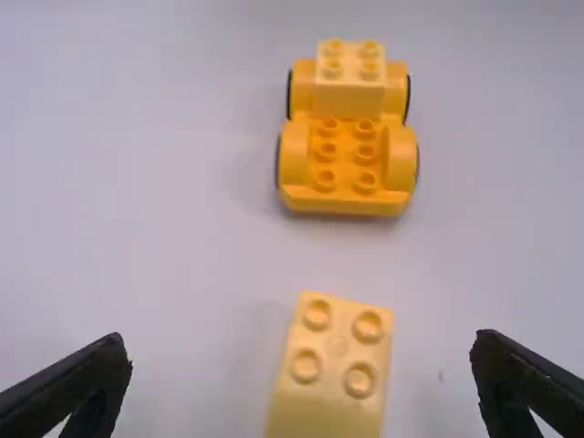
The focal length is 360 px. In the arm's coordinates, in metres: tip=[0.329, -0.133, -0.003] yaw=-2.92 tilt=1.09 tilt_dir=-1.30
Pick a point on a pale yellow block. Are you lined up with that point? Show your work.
Pale yellow block: pixel (330, 401)
Where the gripper would land if lowered vertically: (304, 361)
Gap right in the image ≈ 0.007 m
Gap up in the image ≈ -0.011 m
Image right, in the arm's axes = (cos(yaw), sin(yaw)) = (cos(-2.92), sin(-2.92)) = (-0.976, -0.220)
Image up, in the arm's axes = (-sin(yaw), cos(yaw)) = (0.220, -0.976)
Move = gap right × image right + gap up × image up = 0.007 × (-0.976, -0.220) + (-0.011) × (0.220, -0.976) = (-0.009, 0.009) m
Target = tip + move = (0.329, -0.133) + (-0.009, 0.009) = (0.320, -0.124) m
Length of the move = √((-0.009)² + 0.009²) = 0.013 m
Lined up (within 0.02 m)? 0.013 < 0.02, so yes
